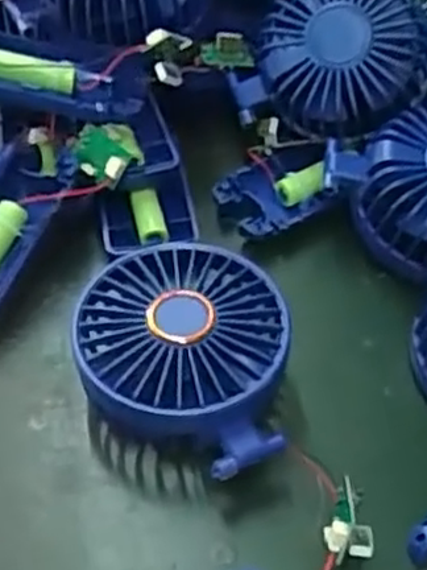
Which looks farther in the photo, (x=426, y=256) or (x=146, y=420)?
(x=426, y=256)

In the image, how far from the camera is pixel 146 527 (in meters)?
0.34

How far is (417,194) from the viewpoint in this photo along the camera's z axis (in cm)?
39.0

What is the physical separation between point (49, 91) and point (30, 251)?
7.9 cm

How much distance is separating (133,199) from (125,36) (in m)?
0.08

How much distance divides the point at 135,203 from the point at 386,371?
0.504 ft

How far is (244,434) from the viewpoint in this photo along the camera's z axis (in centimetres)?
32.8

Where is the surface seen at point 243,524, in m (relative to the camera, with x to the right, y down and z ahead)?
(0.012, 0.099, 0.345)

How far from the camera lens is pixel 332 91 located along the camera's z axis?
16.58 inches

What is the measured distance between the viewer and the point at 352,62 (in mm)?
415

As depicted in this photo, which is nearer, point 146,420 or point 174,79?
point 146,420

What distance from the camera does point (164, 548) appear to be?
0.33 meters

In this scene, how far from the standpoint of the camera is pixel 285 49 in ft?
1.41

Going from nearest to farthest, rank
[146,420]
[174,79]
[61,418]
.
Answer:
[146,420] < [61,418] < [174,79]

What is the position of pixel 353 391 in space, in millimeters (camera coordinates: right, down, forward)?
(73, 55, 430)

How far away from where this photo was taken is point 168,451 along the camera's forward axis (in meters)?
0.35

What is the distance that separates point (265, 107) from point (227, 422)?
0.608 feet

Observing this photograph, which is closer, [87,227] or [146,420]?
[146,420]

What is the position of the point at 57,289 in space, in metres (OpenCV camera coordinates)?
(-0.073, 0.003, 0.406)

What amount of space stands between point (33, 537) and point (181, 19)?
27.0 centimetres

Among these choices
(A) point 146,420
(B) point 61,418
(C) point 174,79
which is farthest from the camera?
(C) point 174,79

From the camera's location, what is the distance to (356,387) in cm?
43.0

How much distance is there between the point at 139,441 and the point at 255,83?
200 millimetres
